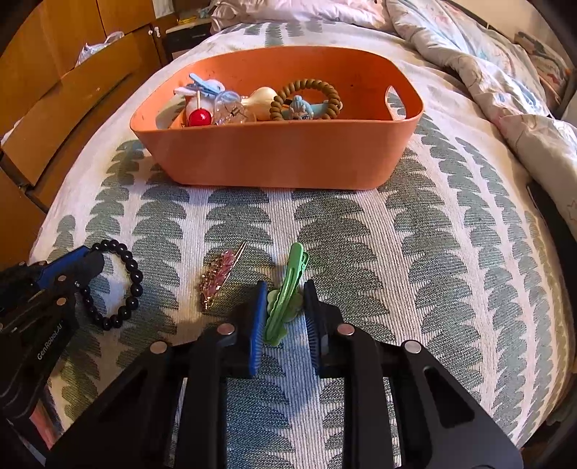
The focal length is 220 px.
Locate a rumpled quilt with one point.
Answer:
(487, 72)

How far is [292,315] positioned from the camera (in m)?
0.116

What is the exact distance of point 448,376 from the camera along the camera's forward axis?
0.047 metres

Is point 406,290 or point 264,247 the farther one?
point 264,247

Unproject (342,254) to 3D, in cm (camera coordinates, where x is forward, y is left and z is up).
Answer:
(13.2, -3.5, -1.4)

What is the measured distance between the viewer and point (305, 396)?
0.095 metres

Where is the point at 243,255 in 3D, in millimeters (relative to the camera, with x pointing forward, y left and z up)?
(139, 26, -15)

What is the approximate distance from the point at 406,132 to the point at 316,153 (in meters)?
0.053

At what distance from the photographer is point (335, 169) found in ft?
0.420

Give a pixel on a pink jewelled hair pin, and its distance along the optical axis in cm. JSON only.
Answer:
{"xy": [220, 274], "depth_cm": 12.5}

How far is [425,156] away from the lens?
155 mm

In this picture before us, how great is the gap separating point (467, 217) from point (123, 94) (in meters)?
1.290

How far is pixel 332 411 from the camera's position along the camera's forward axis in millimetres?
89

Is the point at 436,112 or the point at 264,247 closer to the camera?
the point at 264,247

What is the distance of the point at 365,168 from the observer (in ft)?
0.410

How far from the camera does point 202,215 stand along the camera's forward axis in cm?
15.6

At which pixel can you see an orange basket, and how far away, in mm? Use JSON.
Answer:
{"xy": [281, 155], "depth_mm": 119}

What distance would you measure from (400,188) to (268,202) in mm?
98

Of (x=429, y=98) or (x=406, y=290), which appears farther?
(x=429, y=98)

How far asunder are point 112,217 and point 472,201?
30.5cm

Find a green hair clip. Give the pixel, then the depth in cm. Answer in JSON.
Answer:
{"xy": [286, 289], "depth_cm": 12.1}

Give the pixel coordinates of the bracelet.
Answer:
(133,278)

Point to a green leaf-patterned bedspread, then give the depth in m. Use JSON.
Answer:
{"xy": [414, 253], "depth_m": 0.122}
